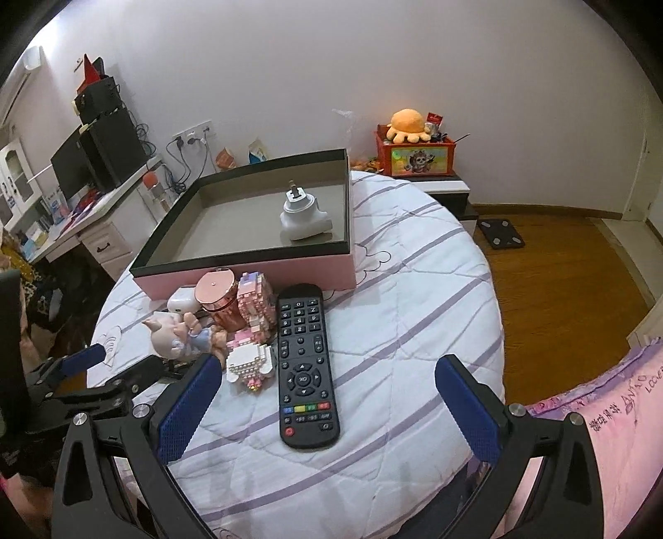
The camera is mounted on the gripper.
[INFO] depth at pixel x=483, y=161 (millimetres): 1115
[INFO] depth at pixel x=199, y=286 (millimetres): 230
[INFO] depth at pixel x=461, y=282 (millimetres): 235
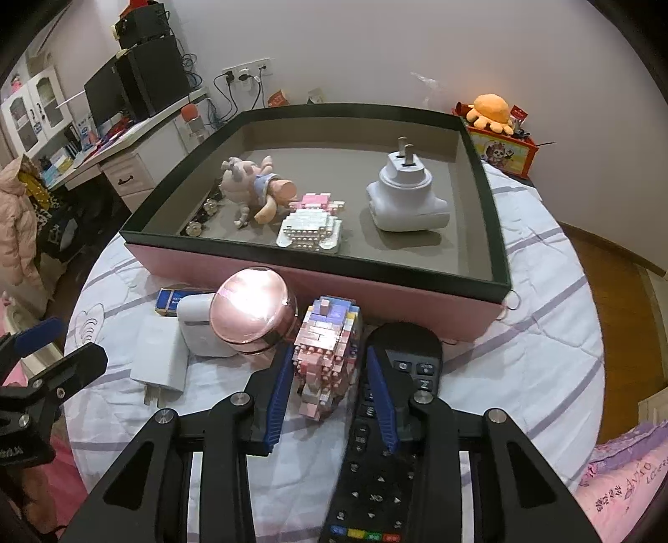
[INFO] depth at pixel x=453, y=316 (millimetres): 128
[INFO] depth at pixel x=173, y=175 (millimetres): 210
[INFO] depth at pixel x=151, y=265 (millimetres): 192
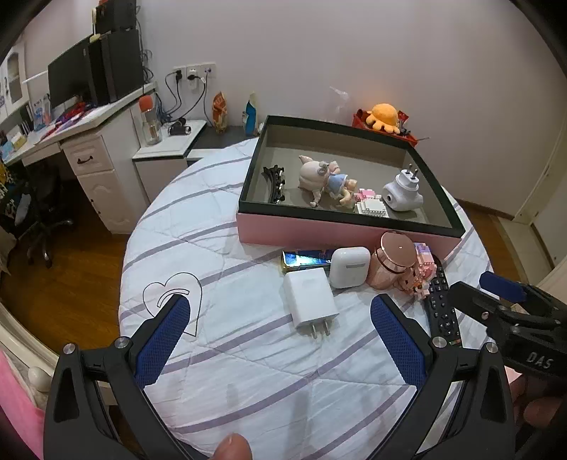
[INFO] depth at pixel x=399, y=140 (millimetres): 353
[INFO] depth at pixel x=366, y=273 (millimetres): 213
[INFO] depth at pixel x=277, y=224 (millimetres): 220
